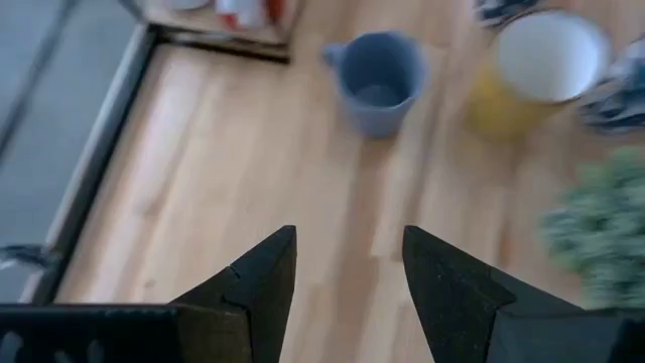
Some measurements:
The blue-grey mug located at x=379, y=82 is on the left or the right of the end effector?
right
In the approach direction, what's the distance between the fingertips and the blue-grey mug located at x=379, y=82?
323 millimetres
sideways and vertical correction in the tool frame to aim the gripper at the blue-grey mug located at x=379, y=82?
right 56 millimetres, up 36 millimetres
